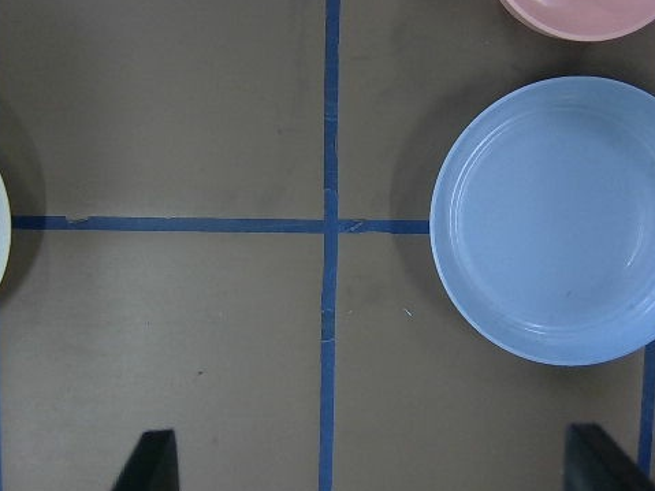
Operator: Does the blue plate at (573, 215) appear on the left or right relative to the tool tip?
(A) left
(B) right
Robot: B
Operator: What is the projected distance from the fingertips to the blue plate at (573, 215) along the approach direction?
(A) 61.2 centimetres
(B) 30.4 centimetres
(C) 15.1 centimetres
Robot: B
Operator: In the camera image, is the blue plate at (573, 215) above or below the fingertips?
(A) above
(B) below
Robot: A
